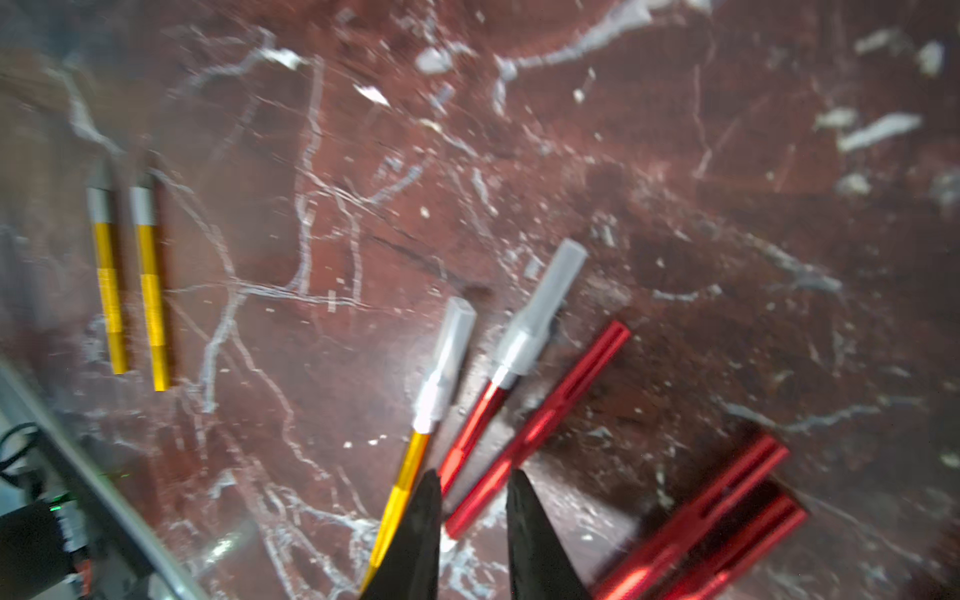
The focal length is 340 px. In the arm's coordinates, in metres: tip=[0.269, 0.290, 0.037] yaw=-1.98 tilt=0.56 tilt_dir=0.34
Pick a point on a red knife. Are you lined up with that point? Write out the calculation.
Red knife: pixel (540, 426)
Going straight down, the gripper lands at: (503, 443)
Error right in the picture ≈ 0.015 m
Error up in the picture ≈ 0.012 m
Picture right, in the arm's axes = (cos(yaw), sin(yaw)) = (cos(-1.98), sin(-1.98)) = (-0.398, -0.917)
Picture up, in the arm's axes = (-sin(yaw), cos(yaw)) = (0.917, -0.398)
Move = error right * picture right + error up * picture up = 0.015 * (-0.398, -0.917) + 0.012 * (0.917, -0.398) = (0.005, -0.019) m
New position = tip + move = (0.269, 0.290) + (0.005, -0.019) = (0.274, 0.271) m
Distance to move = sqrt(0.005^2 + (-0.019)^2) = 0.01965 m
Lined up (within 0.02 m)? 0.01965 < 0.02, so yes
